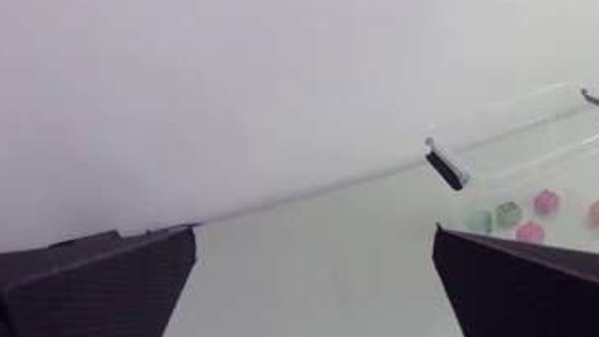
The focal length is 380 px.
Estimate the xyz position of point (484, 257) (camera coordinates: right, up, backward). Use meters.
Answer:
(0.042, -0.021, -0.078)

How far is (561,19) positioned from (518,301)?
892mm

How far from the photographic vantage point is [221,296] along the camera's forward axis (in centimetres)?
58.4

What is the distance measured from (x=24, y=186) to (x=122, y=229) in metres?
0.313

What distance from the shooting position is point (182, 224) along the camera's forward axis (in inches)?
32.80

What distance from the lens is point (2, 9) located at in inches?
24.91

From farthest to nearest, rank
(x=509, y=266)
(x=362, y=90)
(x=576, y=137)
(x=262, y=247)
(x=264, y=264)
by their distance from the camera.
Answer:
1. (x=362, y=90)
2. (x=262, y=247)
3. (x=264, y=264)
4. (x=576, y=137)
5. (x=509, y=266)

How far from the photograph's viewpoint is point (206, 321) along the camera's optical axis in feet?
1.763

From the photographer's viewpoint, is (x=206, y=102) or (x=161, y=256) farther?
(x=206, y=102)

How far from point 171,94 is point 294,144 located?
275 millimetres

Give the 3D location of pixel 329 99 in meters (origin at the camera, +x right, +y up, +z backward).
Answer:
(0.059, 0.137, -0.740)

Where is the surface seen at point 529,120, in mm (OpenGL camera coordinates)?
(345, 66, -490)

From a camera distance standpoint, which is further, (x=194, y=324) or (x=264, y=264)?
(x=264, y=264)

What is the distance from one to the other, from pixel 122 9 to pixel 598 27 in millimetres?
1094

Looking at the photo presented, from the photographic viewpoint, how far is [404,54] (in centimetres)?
70.4

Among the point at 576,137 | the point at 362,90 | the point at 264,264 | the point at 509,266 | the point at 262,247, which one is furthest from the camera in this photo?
the point at 362,90

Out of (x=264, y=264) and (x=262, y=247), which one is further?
(x=262, y=247)

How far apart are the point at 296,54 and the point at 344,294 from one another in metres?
0.447

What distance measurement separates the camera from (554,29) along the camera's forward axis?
2.212ft

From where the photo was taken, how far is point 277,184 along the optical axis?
811 mm

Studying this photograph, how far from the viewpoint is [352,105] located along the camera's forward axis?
0.745 metres

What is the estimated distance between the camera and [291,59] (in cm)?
70.7

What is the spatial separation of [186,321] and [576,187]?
585 mm
